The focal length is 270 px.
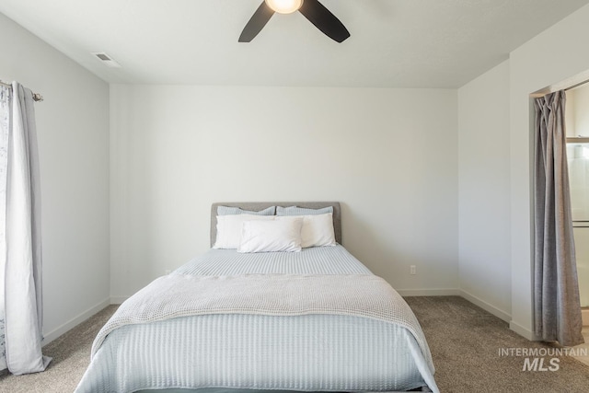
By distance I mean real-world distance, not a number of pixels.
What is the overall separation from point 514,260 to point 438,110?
181 cm

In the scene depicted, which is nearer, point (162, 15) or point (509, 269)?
point (162, 15)

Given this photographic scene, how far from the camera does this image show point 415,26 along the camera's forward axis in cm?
201

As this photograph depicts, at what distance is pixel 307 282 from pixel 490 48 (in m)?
2.53

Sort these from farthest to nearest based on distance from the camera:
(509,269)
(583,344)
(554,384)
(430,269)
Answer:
(430,269) > (509,269) > (583,344) > (554,384)

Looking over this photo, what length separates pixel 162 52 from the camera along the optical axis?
239cm

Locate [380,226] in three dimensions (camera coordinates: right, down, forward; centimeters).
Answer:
(102, 36, 320)

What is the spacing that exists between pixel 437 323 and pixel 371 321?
5.71 feet

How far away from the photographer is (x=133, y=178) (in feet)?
10.1

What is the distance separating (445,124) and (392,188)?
1002 mm

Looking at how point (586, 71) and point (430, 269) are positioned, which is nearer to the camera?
point (586, 71)

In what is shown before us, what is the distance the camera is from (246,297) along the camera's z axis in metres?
1.29

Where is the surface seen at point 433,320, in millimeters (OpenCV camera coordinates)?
(1324, 1179, 2555)

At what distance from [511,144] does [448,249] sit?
1.38m

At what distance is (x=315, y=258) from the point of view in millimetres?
2211

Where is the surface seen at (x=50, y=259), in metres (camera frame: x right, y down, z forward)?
(-2.06, 0.53, 2.26)

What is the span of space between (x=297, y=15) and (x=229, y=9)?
0.47 meters

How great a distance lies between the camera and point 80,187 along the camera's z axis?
2.61 metres

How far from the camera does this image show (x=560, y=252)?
77.6 inches

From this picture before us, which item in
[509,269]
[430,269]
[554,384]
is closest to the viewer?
[554,384]

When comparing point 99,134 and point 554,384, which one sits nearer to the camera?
point 554,384

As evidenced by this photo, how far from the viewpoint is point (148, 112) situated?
307 cm

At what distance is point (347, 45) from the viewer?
2.28 m
